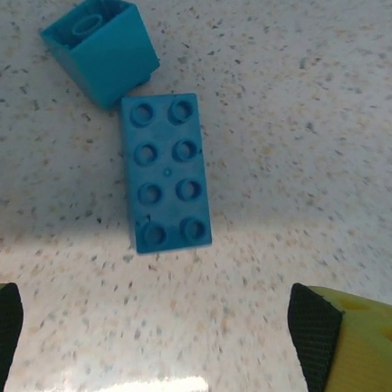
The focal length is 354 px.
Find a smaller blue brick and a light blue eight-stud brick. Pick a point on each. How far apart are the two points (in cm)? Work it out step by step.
Smaller blue brick: at (100, 48), depth ≈ 13.0 cm
Light blue eight-stud brick: at (165, 174), depth ≈ 14.2 cm
Offset in the image plane ≈ 5.3 cm
Depth offset = 14.2 - 13.0 = 1.2 cm
Distance = √(offset in the image plane² + depth offset²) = √(5.3² + 1.2²) = 5.4 cm
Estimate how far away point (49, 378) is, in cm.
14.9
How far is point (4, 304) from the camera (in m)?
0.084
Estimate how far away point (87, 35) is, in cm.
13.4
